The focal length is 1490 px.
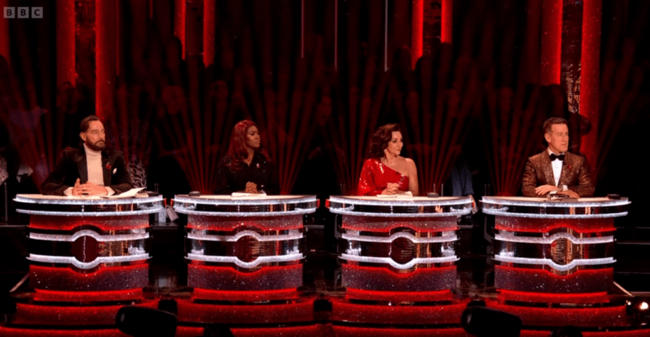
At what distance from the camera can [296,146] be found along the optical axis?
18.5 meters

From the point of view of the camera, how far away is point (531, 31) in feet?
69.4

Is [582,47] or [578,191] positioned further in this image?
[582,47]

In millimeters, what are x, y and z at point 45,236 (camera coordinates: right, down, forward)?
(-2195, 533, 11734)

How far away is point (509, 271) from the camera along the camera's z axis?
475 inches

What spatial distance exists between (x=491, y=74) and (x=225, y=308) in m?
9.42

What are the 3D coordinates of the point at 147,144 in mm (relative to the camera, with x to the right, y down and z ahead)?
(-2048, -281, 17219)

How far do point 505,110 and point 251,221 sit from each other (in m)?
6.81

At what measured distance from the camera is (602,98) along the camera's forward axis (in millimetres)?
19250

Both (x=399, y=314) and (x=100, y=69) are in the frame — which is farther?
(x=100, y=69)

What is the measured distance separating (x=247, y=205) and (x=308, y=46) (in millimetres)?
8852

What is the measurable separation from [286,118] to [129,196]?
792 centimetres

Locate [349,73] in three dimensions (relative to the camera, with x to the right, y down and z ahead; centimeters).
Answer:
(34, -131, 2064)

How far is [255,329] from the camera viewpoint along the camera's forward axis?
11.1m

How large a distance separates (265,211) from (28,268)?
3868mm

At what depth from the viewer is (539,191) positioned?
40.4 ft

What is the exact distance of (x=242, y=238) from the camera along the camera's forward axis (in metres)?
11.8

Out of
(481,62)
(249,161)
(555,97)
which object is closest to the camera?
(249,161)

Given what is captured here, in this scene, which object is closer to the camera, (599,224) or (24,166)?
(599,224)

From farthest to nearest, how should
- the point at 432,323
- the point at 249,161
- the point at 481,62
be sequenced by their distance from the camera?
1. the point at 481,62
2. the point at 249,161
3. the point at 432,323

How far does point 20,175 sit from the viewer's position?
17297 millimetres

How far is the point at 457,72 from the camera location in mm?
18859

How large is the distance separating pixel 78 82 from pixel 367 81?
3752 millimetres
